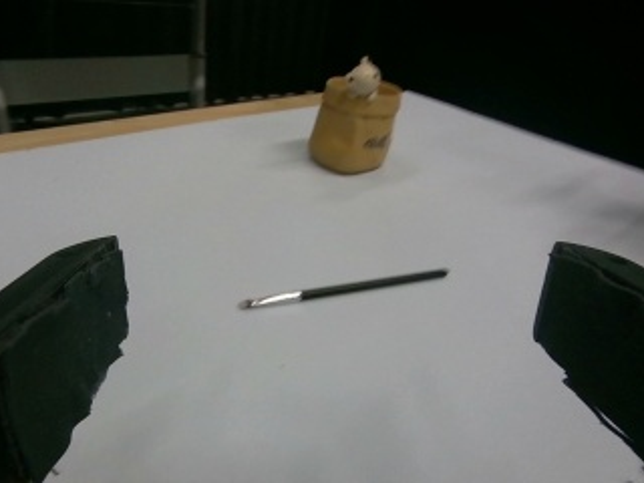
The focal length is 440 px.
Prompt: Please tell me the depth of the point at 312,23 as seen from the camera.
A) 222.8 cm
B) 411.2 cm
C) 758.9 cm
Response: A) 222.8 cm

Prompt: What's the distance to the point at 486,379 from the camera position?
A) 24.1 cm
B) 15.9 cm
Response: A) 24.1 cm

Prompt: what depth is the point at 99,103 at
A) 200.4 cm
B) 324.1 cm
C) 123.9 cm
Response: A) 200.4 cm

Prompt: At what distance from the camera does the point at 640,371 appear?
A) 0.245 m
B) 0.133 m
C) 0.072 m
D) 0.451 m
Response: C) 0.072 m

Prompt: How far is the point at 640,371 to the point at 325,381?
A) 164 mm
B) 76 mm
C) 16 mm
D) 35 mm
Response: A) 164 mm

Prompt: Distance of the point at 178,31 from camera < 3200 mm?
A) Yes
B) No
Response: A) Yes

